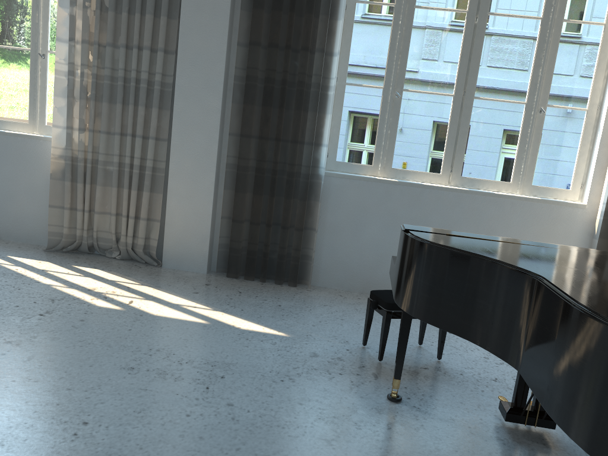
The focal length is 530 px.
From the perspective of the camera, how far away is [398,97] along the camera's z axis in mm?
4037

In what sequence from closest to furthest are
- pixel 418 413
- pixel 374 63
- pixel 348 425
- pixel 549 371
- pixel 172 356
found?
pixel 549 371 → pixel 348 425 → pixel 418 413 → pixel 172 356 → pixel 374 63

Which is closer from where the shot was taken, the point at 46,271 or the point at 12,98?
the point at 46,271

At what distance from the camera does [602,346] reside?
1145 millimetres

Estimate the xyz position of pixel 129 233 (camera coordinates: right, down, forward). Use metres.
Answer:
(-1.40, -0.01, 4.22)

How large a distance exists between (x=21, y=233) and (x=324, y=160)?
2.66 metres

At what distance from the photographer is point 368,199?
4.09 m

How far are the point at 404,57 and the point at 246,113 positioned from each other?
4.15 ft

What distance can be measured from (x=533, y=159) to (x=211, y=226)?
2.53m

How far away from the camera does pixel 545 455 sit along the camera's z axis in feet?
6.96

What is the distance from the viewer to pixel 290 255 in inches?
166

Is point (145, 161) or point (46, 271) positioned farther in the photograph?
point (145, 161)

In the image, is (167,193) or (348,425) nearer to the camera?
(348,425)

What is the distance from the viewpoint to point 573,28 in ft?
12.5

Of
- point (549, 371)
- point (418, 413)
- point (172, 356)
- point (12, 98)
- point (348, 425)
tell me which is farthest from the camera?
point (12, 98)

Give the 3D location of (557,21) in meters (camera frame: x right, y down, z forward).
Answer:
(1.84, -1.55, 3.82)

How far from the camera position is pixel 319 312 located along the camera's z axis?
11.8 ft

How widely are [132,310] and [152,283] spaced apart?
0.61 metres

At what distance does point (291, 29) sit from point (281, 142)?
2.70 feet

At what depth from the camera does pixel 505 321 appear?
65.3 inches

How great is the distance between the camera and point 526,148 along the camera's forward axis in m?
3.97

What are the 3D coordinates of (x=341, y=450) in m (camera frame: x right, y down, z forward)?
(0.14, 0.81, 1.98)

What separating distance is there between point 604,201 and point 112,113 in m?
3.76
